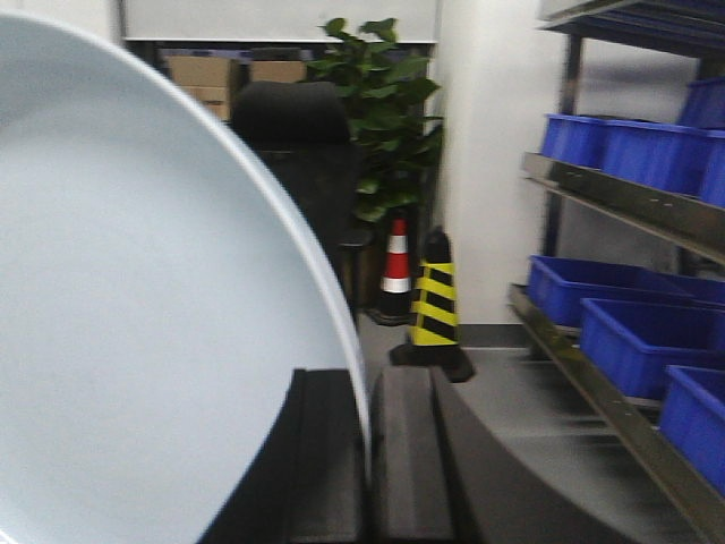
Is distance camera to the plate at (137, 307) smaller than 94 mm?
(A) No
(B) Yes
A
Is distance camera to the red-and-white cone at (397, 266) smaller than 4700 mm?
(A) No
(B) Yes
B
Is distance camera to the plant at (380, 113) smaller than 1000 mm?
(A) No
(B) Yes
A
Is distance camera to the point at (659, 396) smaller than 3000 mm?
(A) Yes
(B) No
A
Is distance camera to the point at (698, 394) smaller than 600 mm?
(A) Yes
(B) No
B
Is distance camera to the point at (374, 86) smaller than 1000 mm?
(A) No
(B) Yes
A
